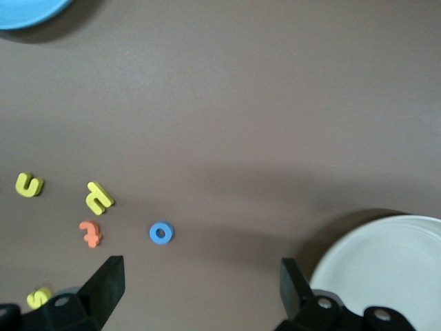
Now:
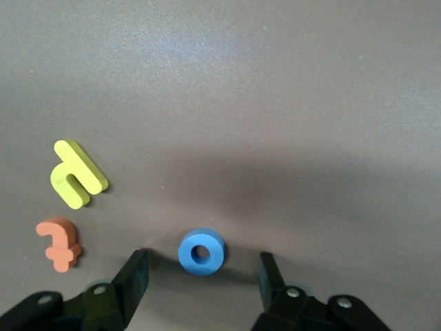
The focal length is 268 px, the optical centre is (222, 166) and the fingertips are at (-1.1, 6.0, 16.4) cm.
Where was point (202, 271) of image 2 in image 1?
[162, 241]
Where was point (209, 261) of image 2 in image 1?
[165, 236]
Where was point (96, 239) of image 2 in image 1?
[108, 230]
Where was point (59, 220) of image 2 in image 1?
[90, 221]
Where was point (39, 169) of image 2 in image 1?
[80, 196]
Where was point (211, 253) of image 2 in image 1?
[165, 232]
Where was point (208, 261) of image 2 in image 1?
[164, 236]
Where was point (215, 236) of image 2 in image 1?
[167, 223]
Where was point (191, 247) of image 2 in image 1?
[155, 230]
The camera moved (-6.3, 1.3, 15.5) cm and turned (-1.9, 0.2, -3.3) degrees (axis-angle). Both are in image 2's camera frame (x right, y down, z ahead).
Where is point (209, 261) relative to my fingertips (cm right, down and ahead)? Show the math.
Same point in image 1: (165, 236)
Lens distortion: small
Without the rotation = (165, 236) rotated by (1.9, -0.2, 3.3) degrees = (161, 223)
Disparity in x = 161 - 209 = -48 px
Pixels from centre = 161 - 222 = -61 px
Depth = (focal length * move right - pixels from centre * move ahead) / disparity = (268 * (-6.3) - (-61) * 15.5) / (-48) = (-1688.4 - (-945.5)) / (-48) = -742.9 / (-48) = 15.5 cm
Right of the camera = (x - centre x) * depth / focal length = (209 - 222) * 15.5 / 268 = -0.8 cm
Down from the camera = (y - centre y) * depth / focal length = (261 - 166) * 15.5 / 268 = 5.5 cm
Offset = (right, down, depth) - fingertips = (-0.8, 5.5, 15.5) - (-1.1, 6.0, 16.4) = (0.3, -0.5, -0.9) cm
Is that point where the fingertips would close? yes
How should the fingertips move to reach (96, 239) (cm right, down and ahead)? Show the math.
Same point in image 1: (108, 230)
Lens distortion: small
Without the rotation = (108, 230) rotated by (1.9, -0.2, 3.3) degrees = (104, 214)
Disparity in y = 214 - 239 = -25 px
Pixels from centre = 214 - 166 = 48 px
Depth = (focal length * move down - pixels from centre * move ahead) / disparity = (268 * 1.3 - 48 * 15.5) / (-25) = (348.4 - 744) / (-25) = -395.6 / (-25) = 15.8 cm
Right of the camera = (x - centre x) * depth / focal length = (96 - 222) * 15.8 / 268 = -7.4 cm
Down from the camera = (y - centre y) * depth / focal length = (239 - 166) * 15.8 / 268 = 4.3 cm
Offset = (right, down, depth) - fingertips = (-7.4, 4.3, 15.8) - (-1.1, 6.0, 16.4) = (-6.3, -1.7, -0.6) cm
Is that point where the fingertips would close? no
